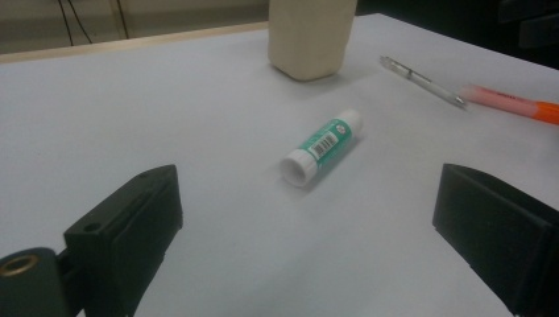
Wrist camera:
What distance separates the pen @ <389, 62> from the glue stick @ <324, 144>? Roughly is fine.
26 centimeters
